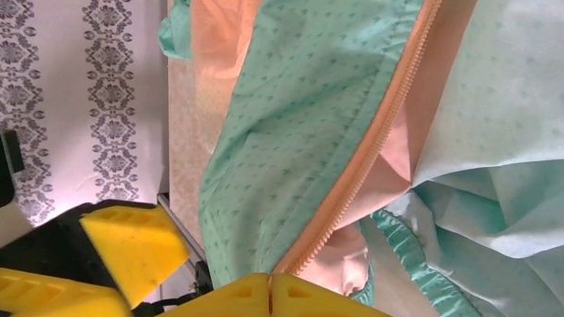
> Gripper needs to face the zipper at [377, 141]. What's the shift across and up/down? Roughly is fine.
About 0.04 m right and 0.02 m up.
> How much distance separates the camera from the zipper at [377, 141]? Roughly is fine.
Its depth is about 0.12 m.
